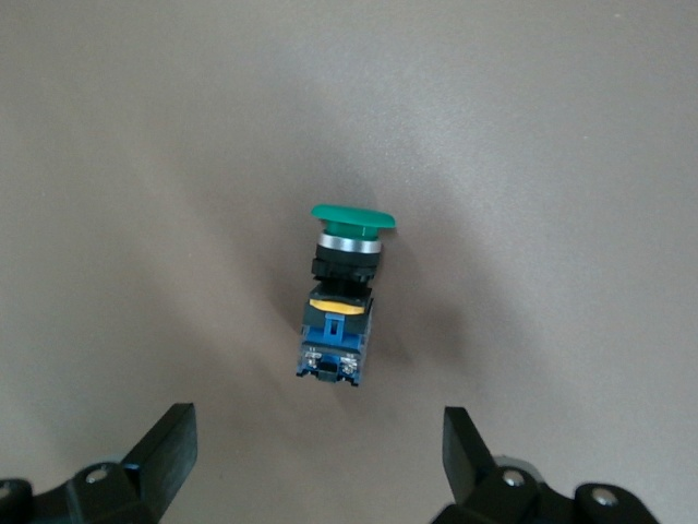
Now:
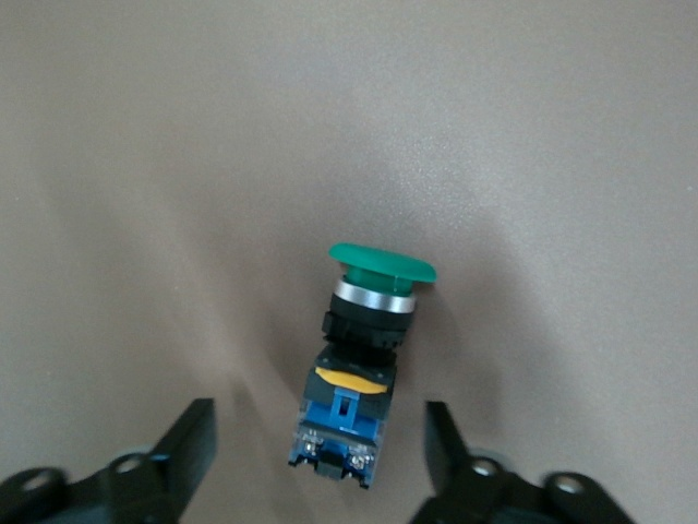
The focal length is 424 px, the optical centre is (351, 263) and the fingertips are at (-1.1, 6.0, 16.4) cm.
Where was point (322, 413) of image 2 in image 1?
[317, 334]
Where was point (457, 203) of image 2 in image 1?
[409, 164]
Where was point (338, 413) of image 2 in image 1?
[330, 332]
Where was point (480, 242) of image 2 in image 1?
[429, 194]
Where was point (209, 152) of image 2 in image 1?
[204, 139]
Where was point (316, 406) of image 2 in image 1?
[313, 329]
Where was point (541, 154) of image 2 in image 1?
[471, 119]
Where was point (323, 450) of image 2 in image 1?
[321, 362]
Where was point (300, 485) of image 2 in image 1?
[306, 396]
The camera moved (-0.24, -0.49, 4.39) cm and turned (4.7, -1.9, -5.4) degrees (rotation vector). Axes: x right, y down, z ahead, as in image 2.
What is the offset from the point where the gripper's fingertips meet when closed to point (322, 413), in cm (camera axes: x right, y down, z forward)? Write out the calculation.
Same point in image 1: (317, 334)
Lens distortion: small
Corrected for the turn = (317, 334) rotated by (-4.7, 1.9, 5.4) degrees = (322, 367)
Shift in y = 367 - 413 = -46 px
Pixels from centre = 367 - 263 = 104 px
Depth = (focal length * move down - pixels from centre * move ahead) / shift = (424 * (-0.49) - 104 * 4.39) / (-46) = (-207.76 - 456.56) / (-46) = -664.32 / (-46) = 14.4 cm
Right of the camera = (x - centre x) * depth / focal length = (322 - 351) * 14.4 / 424 = -1.0 cm
Down from the camera = (y - centre y) * depth / focal length = (413 - 263) * 14.4 / 424 = 5.1 cm
Offset = (right, down, depth) - fingertips = (-1.0, 5.1, 14.4) - (-1.1, 6.0, 16.4) = (0.1, -0.9, -2.0) cm
Between the fingers? maybe
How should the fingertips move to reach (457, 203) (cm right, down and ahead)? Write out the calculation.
Same point in image 1: (409, 164)
Lens distortion: small
Corrected for the turn = (409, 164) rotated by (-4.7, 1.9, 5.4) degrees = (430, 206)
Shift in x = 430 - 457 = -27 px
Pixels from centre = 430 - 351 = 79 px
Depth = (focal length * move right - pixels from centre * move ahead) / shift = (424 * (-0.24) - 79 * 4.39) / (-27) = (-101.76 - 346.81) / (-27) = -448.57 / (-27) = 16.6 cm
Right of the camera = (x - centre x) * depth / focal length = (457 - 351) * 16.6 / 424 = 4.2 cm
Down from the camera = (y - centre y) * depth / focal length = (203 - 263) * 16.6 / 424 = -2.3 cm
Offset = (right, down, depth) - fingertips = (4.2, -2.3, 16.6) - (-1.1, 6.0, 16.4) = (5.3, -8.3, 0.2) cm
Between the fingers? no
